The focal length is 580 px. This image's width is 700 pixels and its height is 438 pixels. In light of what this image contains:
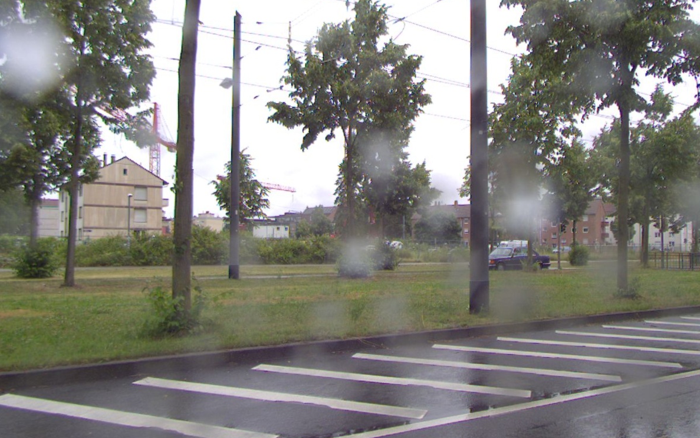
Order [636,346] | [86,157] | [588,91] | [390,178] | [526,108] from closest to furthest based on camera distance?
[636,346] < [588,91] < [526,108] < [86,157] < [390,178]

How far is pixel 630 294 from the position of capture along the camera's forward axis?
12.7 m

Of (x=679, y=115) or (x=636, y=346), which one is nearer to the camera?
(x=636, y=346)

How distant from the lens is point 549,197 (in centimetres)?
4867

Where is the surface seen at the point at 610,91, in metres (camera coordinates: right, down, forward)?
(5.23, -2.45, 11.57)

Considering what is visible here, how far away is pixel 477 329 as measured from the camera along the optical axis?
864cm

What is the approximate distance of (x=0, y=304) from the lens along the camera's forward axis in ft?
34.3

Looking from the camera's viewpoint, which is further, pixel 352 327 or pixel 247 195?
pixel 247 195

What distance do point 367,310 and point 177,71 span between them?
463 cm

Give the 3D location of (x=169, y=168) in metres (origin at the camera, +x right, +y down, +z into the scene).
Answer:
(-2.34, -0.63, 7.56)

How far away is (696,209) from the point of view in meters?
57.7

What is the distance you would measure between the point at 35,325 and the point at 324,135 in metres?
16.3

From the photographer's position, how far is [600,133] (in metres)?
34.7

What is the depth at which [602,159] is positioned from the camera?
2727 cm

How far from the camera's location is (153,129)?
713 inches

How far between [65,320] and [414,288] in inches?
327

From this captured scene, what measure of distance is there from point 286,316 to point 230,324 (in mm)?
1201

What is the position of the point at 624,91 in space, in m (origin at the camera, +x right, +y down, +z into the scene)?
(5.35, -2.40, 11.27)

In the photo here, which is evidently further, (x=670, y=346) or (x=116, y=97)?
(x=116, y=97)

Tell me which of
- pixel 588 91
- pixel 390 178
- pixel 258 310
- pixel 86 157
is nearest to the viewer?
pixel 258 310

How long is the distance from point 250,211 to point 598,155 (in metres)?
18.5

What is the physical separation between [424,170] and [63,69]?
80.2 ft

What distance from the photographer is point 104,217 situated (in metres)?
75.3
